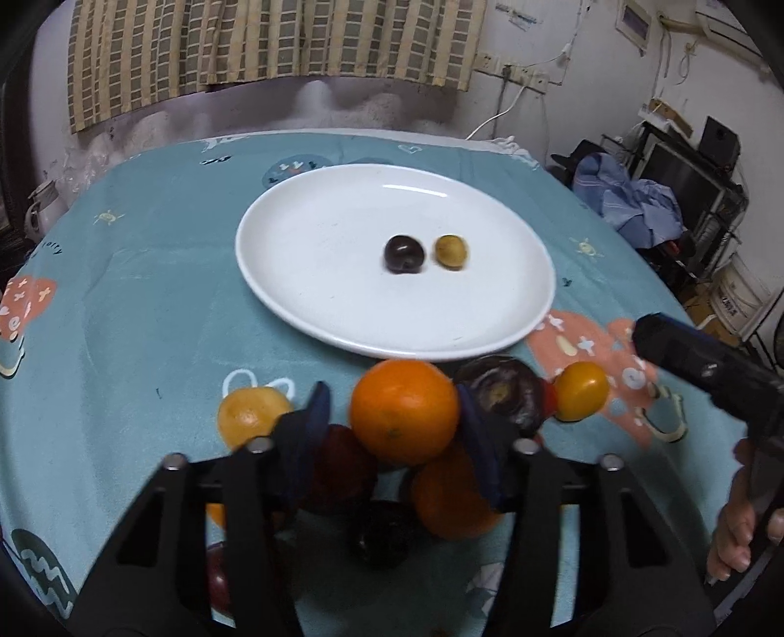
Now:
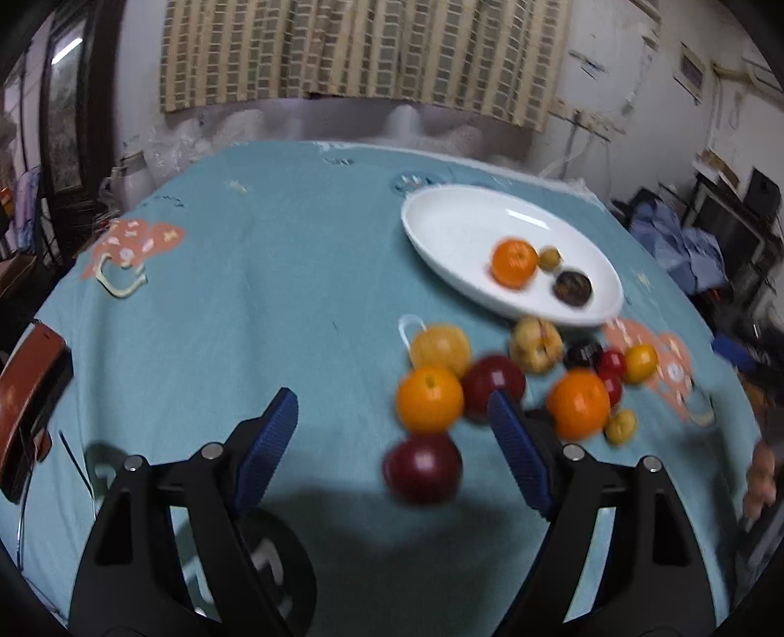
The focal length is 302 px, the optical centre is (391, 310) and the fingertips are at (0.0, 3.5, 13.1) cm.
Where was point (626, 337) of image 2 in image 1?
[561, 338]
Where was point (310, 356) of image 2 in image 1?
[132, 435]
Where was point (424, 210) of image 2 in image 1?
[272, 211]
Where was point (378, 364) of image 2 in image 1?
[193, 441]
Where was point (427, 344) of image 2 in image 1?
[225, 417]
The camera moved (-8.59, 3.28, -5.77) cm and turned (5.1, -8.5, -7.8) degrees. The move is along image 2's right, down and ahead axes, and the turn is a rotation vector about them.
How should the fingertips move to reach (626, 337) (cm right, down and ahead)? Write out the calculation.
In image 1: (561, 338)
Lens distortion: large, but it has little effect on this depth
With the camera's turn undone = (561, 338) rotated by (-5.1, 8.5, 7.8) degrees = (621, 399)
Parallax in y = 399 - 337 = 62 px
Pixels from centre = 399 - 310 = 89 px
Depth = (focal length × move down - pixels from centre × move ahead) / parallax = (302 × 3.28 - 89 × (-5.77)) / 62 = (990.56 - (-513.53)) / 62 = 1504.09 / 62 = 24.3 cm
Right of the camera ≈ 24.5 cm
Down from the camera ≈ 2.8 cm
Offset = (right, down, depth) - fingertips = (24.5, 2.8, 24.3) - (0.0, 3.5, 13.1) = (24.5, -0.7, 11.2) cm
Between the fingers? no
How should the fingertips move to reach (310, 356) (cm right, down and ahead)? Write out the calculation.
In image 1: (132, 435)
Lens distortion: too large to triangulate
Estimated depth ≈ 18.6 cm
Right of the camera ≈ -5.2 cm
Down from the camera ≈ 2.9 cm
Offset = (right, down, depth) - fingertips = (-5.2, 2.9, 18.6) - (0.0, 3.5, 13.1) = (-5.2, -0.6, 5.5) cm
Between the fingers? no
